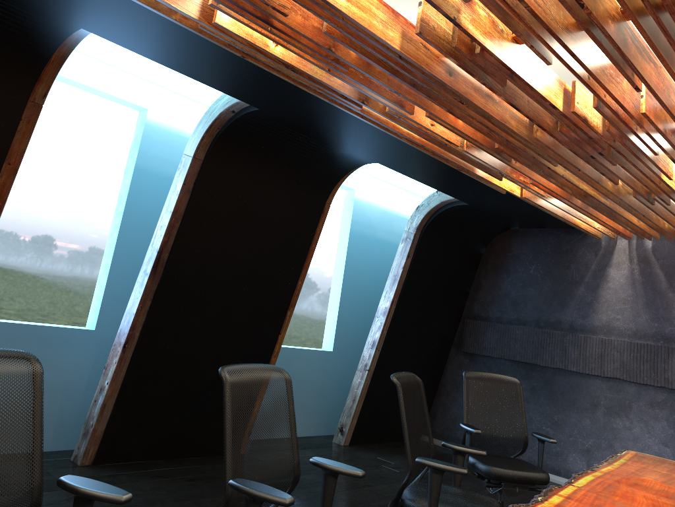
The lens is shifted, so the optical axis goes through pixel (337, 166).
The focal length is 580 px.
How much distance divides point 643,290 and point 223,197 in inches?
199

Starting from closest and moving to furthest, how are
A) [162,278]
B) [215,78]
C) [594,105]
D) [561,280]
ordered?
1. [594,105]
2. [215,78]
3. [162,278]
4. [561,280]

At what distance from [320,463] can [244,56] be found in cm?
225

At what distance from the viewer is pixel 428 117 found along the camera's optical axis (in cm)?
399

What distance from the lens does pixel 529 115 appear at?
12.1 ft

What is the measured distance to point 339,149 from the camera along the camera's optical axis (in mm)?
5494

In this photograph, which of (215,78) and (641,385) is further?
(641,385)

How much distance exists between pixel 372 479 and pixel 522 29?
4864 mm

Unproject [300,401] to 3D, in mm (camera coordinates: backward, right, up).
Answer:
(-7259, -468, -2947)

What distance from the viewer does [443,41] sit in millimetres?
2995

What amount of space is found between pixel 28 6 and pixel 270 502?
10.0 ft

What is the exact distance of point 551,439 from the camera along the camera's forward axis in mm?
4701

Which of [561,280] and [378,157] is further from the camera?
[561,280]

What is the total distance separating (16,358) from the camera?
2127 mm

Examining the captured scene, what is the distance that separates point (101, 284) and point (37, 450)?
373cm

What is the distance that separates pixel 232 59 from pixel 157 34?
486mm

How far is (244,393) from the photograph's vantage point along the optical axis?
8.83ft

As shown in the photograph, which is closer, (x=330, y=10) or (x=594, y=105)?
(x=330, y=10)

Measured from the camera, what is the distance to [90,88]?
5641 mm

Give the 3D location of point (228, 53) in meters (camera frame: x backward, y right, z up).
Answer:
(-3.72, -0.70, 0.73)

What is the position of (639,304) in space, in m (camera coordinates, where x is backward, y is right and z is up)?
(-6.81, 3.55, -1.62)

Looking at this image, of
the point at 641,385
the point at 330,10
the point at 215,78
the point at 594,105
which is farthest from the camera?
the point at 641,385

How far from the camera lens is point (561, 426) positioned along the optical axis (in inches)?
276
